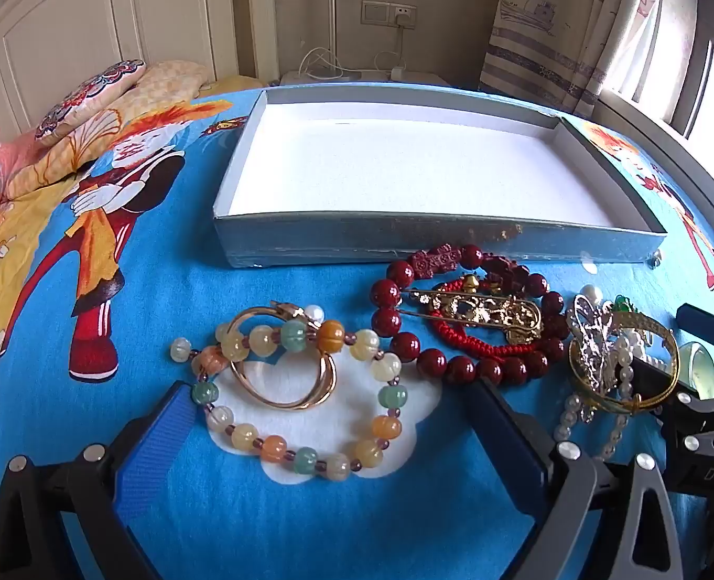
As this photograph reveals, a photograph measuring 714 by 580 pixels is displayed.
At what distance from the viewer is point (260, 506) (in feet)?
0.283

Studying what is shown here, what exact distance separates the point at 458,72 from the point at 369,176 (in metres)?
1.042

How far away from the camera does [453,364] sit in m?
0.115

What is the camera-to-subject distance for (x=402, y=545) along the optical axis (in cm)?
8.1

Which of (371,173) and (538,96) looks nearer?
(371,173)

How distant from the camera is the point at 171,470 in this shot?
0.089 metres

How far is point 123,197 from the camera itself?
0.181m

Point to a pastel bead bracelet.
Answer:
(275, 447)

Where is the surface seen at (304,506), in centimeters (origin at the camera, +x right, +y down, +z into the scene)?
(-1.6, 7.1, 8.8)

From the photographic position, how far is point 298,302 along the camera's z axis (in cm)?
13.6

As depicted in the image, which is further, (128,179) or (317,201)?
(128,179)

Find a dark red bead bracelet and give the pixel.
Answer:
(406, 342)

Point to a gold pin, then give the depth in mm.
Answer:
(485, 311), 134 mm

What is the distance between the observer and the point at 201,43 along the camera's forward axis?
2.241 feet

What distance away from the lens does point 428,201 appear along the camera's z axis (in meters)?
0.179

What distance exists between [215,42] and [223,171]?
89.8cm

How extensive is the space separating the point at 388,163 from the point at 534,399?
165mm

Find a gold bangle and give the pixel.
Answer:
(621, 405)

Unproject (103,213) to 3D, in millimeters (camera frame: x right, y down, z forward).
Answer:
(-177, -55, 171)

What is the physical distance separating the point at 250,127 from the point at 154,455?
193 mm

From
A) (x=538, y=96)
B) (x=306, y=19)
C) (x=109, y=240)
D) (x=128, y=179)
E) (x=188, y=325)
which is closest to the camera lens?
(x=188, y=325)

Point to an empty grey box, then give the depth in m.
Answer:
[385, 253], 0.144 m
